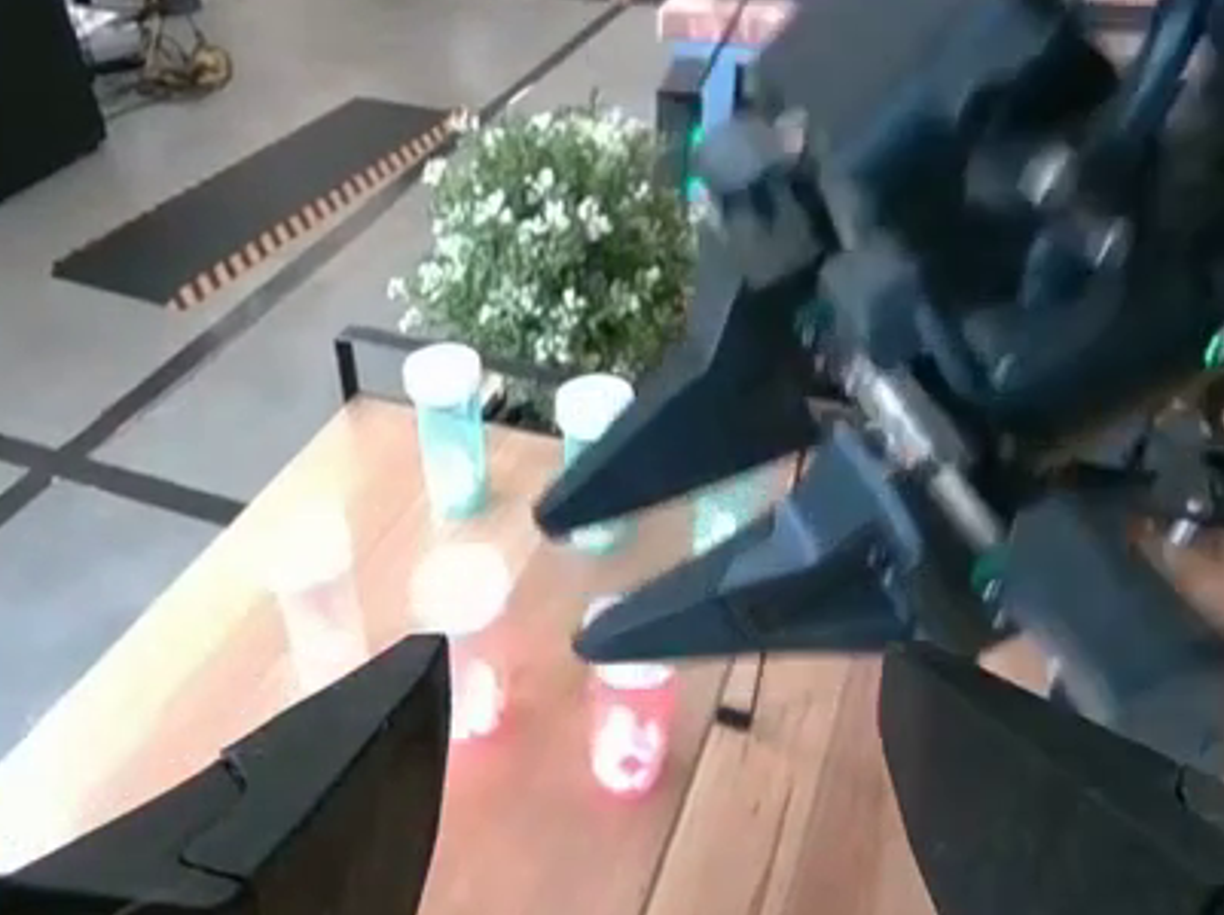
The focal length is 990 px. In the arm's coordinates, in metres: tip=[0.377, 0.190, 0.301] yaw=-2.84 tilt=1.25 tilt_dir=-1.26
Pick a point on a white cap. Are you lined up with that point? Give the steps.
White cap: pixel (444, 367)
Spot straight below the gripper: below the image
Gap right in the image ~ -0.066 m
Gap up in the image ~ 0.232 m
Image right, in the arm's axes = (cos(yaw), sin(yaw)) = (cos(-2.84), sin(-2.84)) = (-0.955, -0.297)
Image up, in the arm's axes = (-sin(yaw), cos(yaw)) = (0.297, -0.955)
Move = gap right * image right + gap up * image up = -0.066 * (-0.955, -0.297) + 0.232 * (0.297, -0.955) = (0.132, -0.202) m
Goal = tip + move = (0.377, 0.190) + (0.132, -0.202) = (0.509, -0.012) m
Length of the move = sqrt(0.132**2 + (-0.202)**2) = 0.241 m
Lined up (within 0.02 m)? 0.241 >= 0.02, so no
